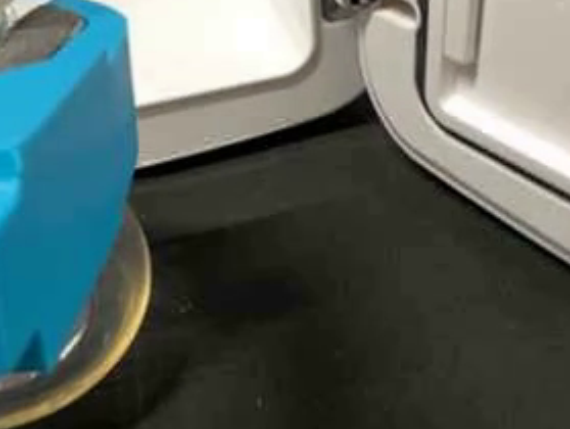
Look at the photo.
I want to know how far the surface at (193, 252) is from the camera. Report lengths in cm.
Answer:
About 27.3 cm.
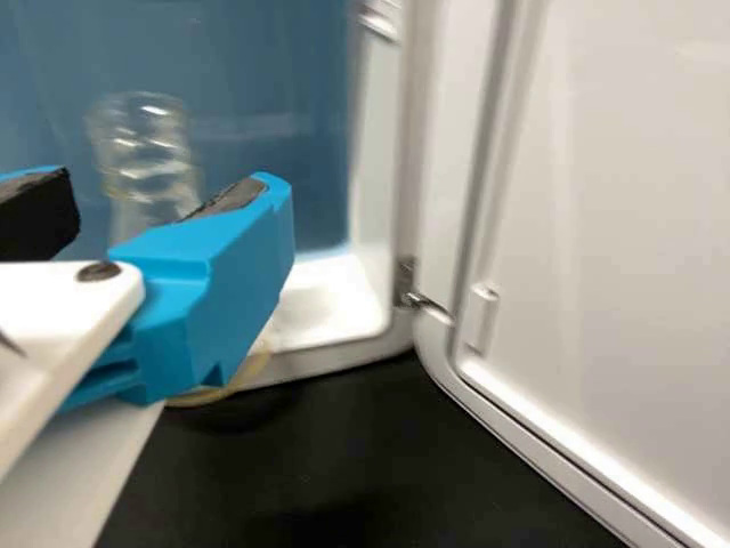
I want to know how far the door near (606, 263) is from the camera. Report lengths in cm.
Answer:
About 17.7 cm.
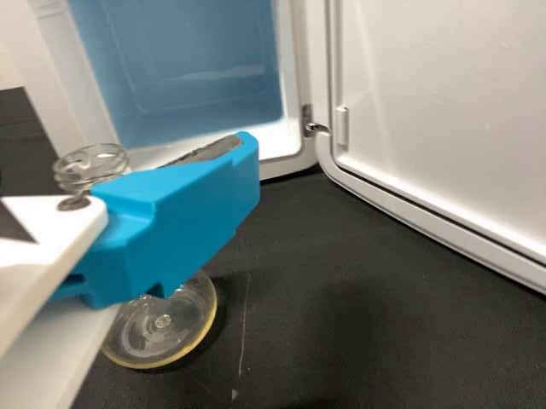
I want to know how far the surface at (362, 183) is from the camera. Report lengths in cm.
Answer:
About 33.6 cm.
